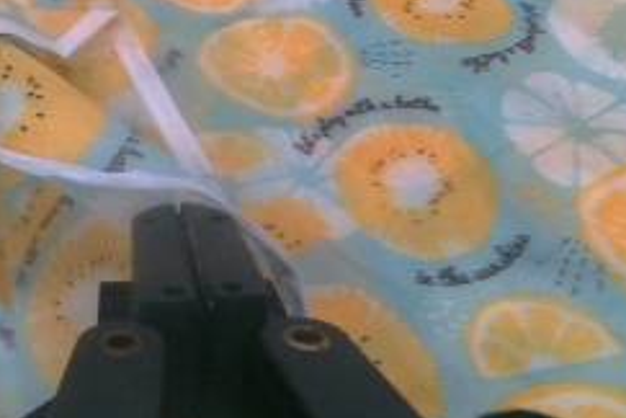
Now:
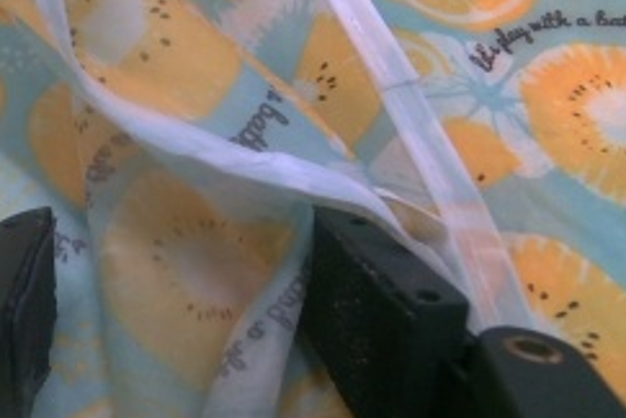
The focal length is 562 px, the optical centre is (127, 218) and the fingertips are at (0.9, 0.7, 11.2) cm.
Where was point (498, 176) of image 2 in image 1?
[311, 240]
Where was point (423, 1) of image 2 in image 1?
[260, 101]
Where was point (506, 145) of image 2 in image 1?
[318, 215]
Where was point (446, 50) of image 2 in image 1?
[275, 141]
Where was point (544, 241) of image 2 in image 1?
[346, 289]
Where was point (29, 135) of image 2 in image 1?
out of view
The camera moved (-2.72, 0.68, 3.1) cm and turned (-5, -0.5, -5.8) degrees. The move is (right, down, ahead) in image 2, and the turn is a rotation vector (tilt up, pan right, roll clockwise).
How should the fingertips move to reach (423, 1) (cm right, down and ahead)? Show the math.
Same point in image 1: (260, 101)
Lens distortion: small
Corrected for the turn = (260, 101) rotated by (5, 0.5, 5.8) degrees = (282, 63)
Parallax in x = 282 - 423 = -141 px
Pixels from centre = 282 - 127 = 155 px
Depth = (focal length * move right - pixels from centre * move ahead) / parallax = (562 * (-2.72) - 155 * 3.1) / (-141) = (-1528.64 - 480.5) / (-141) = -2009.14 / (-141) = 14.2 cm
Right of the camera = (x - centre x) * depth / focal length = (423 - 127) * 14.2 / 562 = 7.5 cm
Down from the camera = (y - centre y) * depth / focal length = (1 - 218) * 14.2 / 562 = -5.5 cm
Offset = (right, down, depth) - fingertips = (7.5, -5.5, 14.2) - (0.9, 0.7, 11.2) = (6.6, -6.2, 3.0) cm
If I closed now, would that point be between the fingertips? no
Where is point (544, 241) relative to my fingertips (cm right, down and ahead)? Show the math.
Same point in image 1: (346, 289)
Lens distortion: small
Corrected for the turn = (346, 289) rotated by (5, 0.5, 5.8) degrees = (344, 262)
Parallax in x = 344 - 544 = -200 px
Pixels from centre = 344 - 127 = 217 px
Depth = (focal length * move right - pixels from centre * move ahead) / parallax = (562 * (-2.72) - 217 * 3.1) / (-200) = (-1528.64 - 672.7) / (-200) = -2201.34 / (-200) = 11.0 cm
Right of the camera = (x - centre x) * depth / focal length = (544 - 127) * 11.0 / 562 = 8.2 cm
Down from the camera = (y - centre y) * depth / focal length = (241 - 218) * 11.0 / 562 = 0.5 cm
Offset = (right, down, depth) - fingertips = (8.2, 0.5, 11.0) - (0.9, 0.7, 11.2) = (7.3, -0.2, -0.2) cm
If I closed now, would that point be between the fingertips? no
